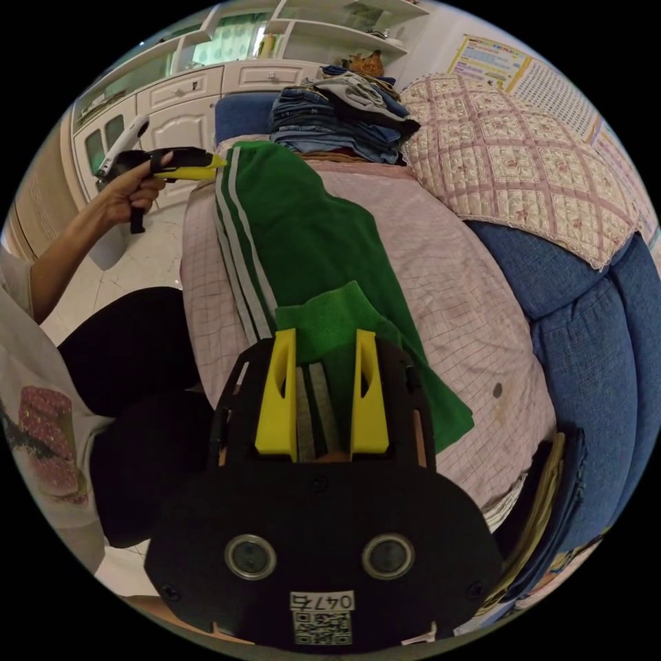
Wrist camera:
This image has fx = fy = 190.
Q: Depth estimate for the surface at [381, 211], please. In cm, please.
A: 47.2 centimeters
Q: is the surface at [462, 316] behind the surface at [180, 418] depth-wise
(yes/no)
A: yes
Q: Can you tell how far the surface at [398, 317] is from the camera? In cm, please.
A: 29.8 centimeters
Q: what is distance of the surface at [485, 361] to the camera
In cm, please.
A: 34.3 centimeters
